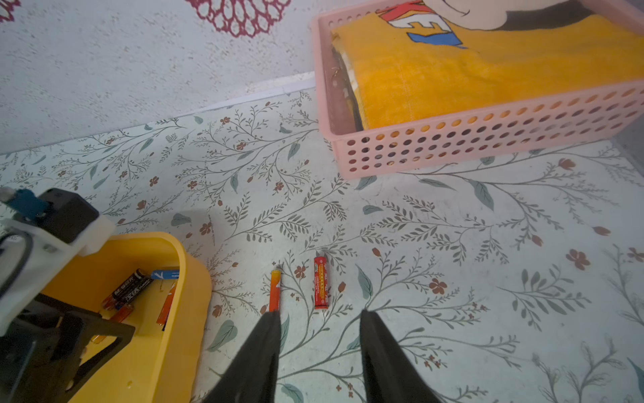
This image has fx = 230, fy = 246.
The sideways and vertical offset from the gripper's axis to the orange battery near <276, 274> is 4.8 centimetres to the left and 9.0 centimetres down.
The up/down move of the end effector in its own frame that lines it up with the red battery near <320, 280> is 8.4 centimetres down.
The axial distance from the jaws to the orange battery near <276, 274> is 12.0 centimetres.
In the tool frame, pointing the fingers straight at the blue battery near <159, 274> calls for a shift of 19.0 centimetres to the left and 10.6 centimetres down.
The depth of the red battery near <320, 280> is 22.8 centimetres.
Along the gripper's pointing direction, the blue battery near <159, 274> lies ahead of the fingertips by 13.5 centimetres.
